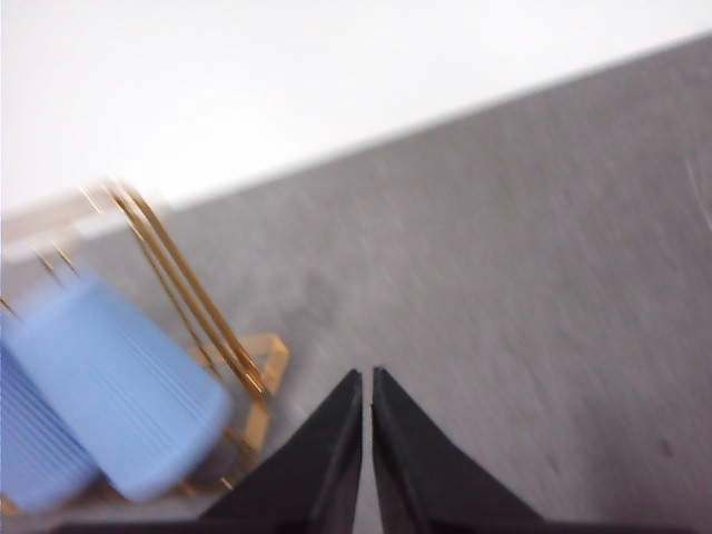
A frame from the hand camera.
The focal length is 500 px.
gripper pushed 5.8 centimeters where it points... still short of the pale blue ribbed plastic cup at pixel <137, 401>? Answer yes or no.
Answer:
Yes.
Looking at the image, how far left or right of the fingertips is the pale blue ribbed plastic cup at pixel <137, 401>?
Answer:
Left by 12 centimeters.
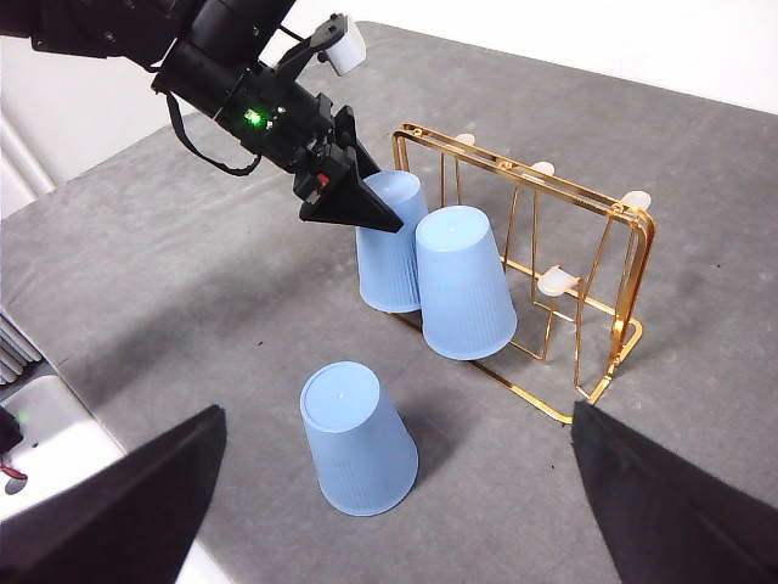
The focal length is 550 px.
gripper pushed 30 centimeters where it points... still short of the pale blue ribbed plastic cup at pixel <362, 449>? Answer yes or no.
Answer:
No.
